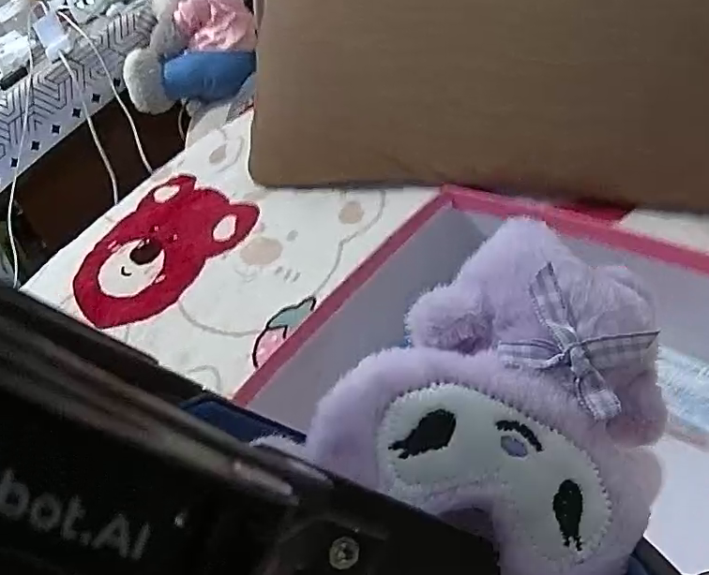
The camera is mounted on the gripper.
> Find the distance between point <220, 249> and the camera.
72.0 cm
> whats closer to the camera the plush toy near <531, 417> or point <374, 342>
The plush toy near <531, 417>
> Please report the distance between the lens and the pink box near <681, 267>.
32.9 cm
